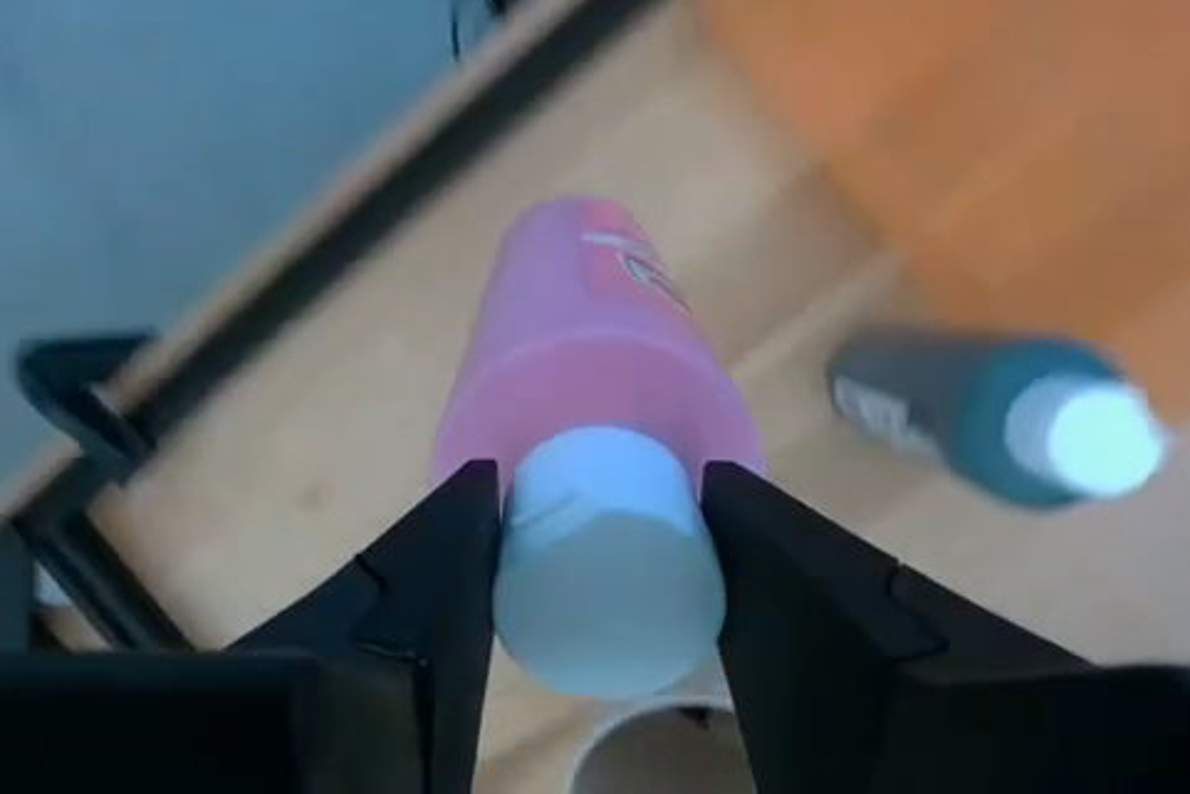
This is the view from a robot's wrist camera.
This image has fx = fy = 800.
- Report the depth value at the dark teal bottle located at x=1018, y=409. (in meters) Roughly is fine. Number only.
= 0.21
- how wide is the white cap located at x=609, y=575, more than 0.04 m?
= no
